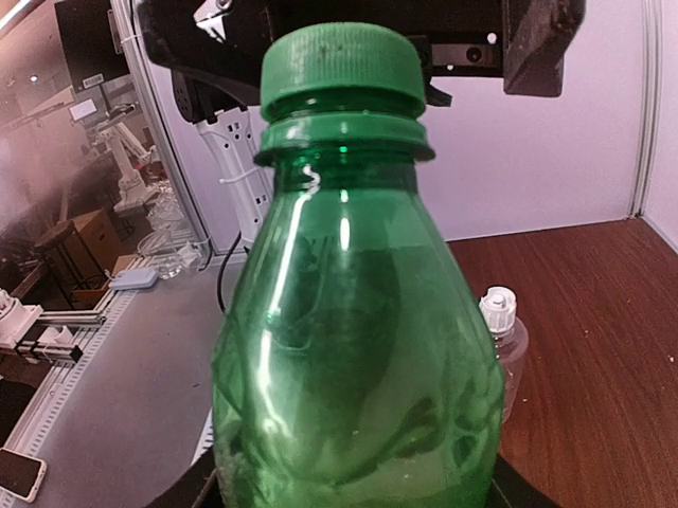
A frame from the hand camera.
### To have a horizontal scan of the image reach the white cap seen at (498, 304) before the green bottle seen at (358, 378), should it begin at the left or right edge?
Right.

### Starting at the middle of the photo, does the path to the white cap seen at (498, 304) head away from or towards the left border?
Away from.

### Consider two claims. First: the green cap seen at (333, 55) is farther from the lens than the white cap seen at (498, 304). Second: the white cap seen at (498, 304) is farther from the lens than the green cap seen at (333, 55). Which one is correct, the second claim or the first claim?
The second claim.

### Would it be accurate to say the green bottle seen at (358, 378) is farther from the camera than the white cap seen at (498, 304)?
No.

